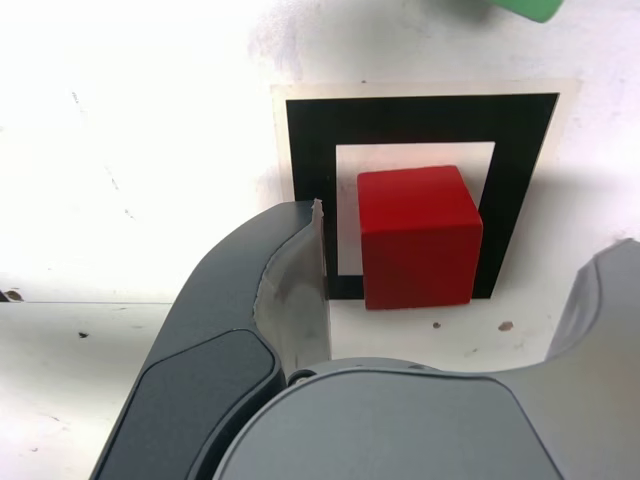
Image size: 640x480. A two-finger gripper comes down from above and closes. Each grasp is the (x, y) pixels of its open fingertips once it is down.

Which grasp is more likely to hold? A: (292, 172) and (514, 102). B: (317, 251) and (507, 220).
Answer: B

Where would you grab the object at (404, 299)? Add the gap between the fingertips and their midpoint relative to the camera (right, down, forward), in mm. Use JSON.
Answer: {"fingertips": [[332, 229], [486, 217]], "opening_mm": 63, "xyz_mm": [38, -7, 163]}

